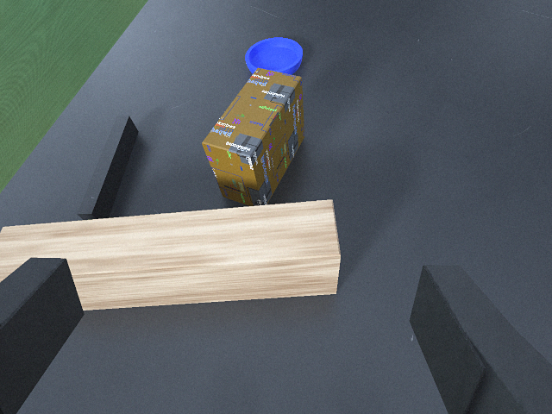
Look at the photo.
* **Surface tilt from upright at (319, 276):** 0°
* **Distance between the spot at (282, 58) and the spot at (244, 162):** 7 inches
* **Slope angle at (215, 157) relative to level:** 90°
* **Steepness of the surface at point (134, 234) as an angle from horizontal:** 0°
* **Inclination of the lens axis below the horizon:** 56°
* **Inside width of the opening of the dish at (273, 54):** 2 inches
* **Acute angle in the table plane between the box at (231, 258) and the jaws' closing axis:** 3°
